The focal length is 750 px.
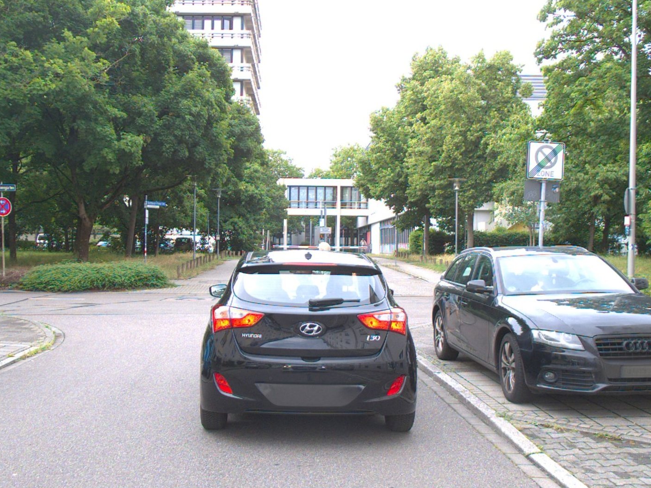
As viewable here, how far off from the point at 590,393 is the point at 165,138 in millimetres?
25093

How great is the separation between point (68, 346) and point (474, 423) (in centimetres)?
741

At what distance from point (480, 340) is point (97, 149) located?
22268 mm

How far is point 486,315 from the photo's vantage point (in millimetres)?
8217

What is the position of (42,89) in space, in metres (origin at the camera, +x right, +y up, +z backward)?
(-8.84, 4.59, -23.10)

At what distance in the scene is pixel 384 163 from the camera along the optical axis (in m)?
49.7

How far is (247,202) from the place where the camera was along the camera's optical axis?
2323 inches

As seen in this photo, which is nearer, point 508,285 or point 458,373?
point 508,285

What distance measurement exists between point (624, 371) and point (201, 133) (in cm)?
2610

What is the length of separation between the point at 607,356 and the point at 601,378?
0.20 meters

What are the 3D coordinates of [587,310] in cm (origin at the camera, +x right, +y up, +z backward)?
(242, -58, -703)

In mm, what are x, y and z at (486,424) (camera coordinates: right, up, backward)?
(1403, -1506, -6612)

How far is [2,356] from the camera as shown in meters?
10.3

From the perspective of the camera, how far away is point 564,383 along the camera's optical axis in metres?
6.68

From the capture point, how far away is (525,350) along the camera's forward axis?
23.0 ft

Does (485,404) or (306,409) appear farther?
(485,404)

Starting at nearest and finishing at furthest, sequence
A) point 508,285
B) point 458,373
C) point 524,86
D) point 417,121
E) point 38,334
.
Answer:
point 508,285 → point 458,373 → point 38,334 → point 524,86 → point 417,121

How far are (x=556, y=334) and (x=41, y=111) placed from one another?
26.5m

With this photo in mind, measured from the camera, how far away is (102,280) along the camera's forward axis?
24.5 m

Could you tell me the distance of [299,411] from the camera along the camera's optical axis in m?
5.59

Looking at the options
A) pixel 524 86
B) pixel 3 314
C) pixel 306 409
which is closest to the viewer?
pixel 306 409

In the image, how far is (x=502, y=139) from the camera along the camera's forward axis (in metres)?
35.2
